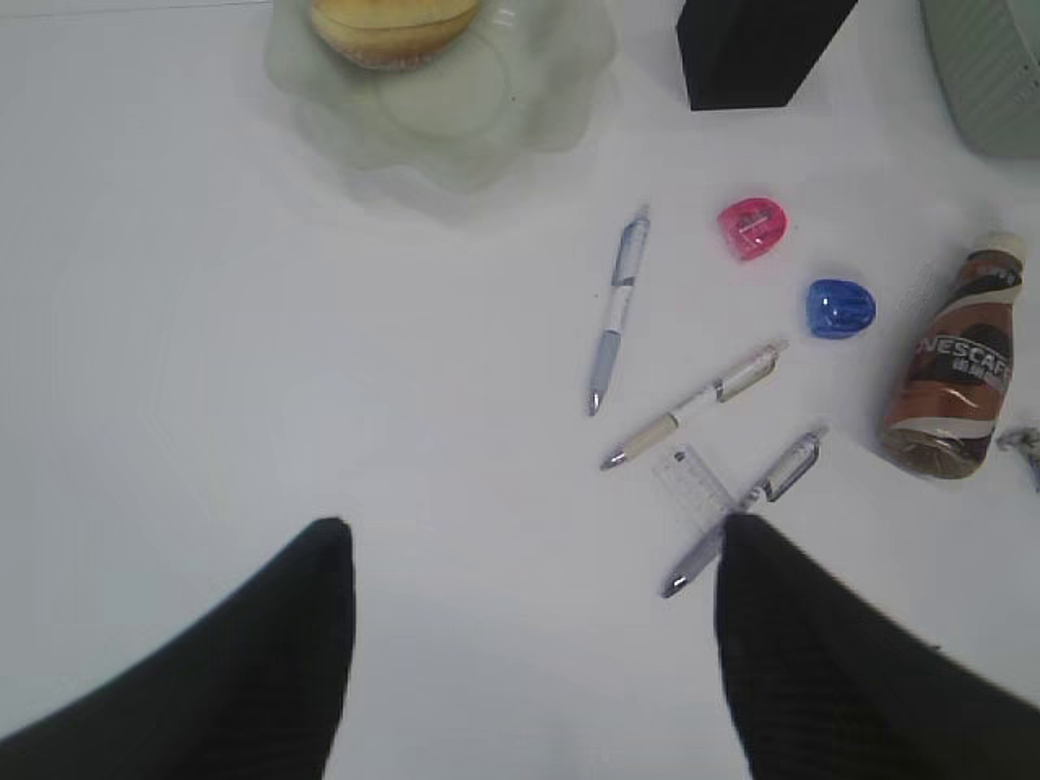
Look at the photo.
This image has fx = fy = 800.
Query: Let's figure out how wide the pink sharpener is.
Result: 4.0 centimetres
Query: camera to the plate distance pls
Result: 54.9 centimetres
Query: Work out how far the bread is from the camera's viewpoint.
Result: 49.4 centimetres
Query: What distance separates the pen at (634, 239) from the plate at (507, 93)?
Result: 13.6 centimetres
